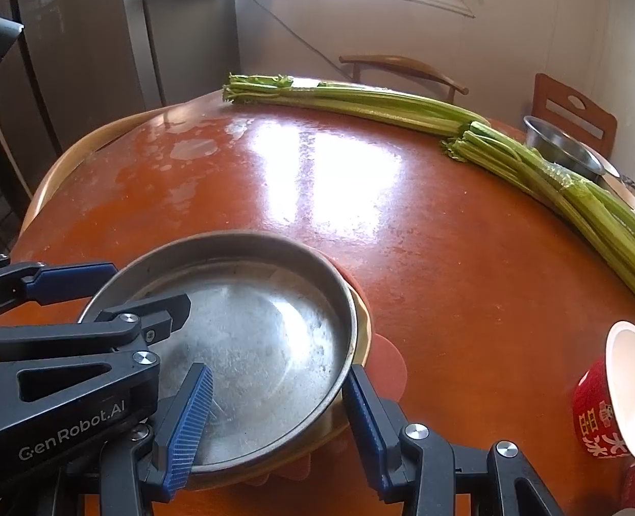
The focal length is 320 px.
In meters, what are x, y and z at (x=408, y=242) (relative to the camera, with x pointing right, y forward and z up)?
(0.077, 0.259, 0.014)

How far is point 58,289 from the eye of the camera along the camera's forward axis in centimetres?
11.6

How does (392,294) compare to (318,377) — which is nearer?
(318,377)

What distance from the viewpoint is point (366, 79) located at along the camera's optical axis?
1.127 m

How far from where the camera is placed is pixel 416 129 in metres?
0.421

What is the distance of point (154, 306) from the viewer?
119 millimetres

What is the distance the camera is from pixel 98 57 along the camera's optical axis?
551 millimetres

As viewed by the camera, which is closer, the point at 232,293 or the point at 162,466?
the point at 162,466

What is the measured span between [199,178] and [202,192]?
28mm

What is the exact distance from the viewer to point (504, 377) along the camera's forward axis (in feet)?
0.585

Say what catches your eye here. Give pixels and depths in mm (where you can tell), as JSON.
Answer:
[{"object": "round red-brown table", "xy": [463, 272], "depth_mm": 242}, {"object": "yellowish plate", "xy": [362, 332]}, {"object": "steel bowl", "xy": [561, 147]}, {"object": "steel plate", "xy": [255, 343], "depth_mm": 144}]

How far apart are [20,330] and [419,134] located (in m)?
0.476

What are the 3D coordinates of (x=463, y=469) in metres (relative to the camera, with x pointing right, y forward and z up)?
(0.042, 0.065, -0.056)

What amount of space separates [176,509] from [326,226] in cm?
23.1

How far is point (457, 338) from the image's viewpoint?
198 millimetres

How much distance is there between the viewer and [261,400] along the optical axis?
4.85 inches

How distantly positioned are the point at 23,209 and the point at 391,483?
186.8cm

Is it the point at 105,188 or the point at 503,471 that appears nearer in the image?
the point at 503,471
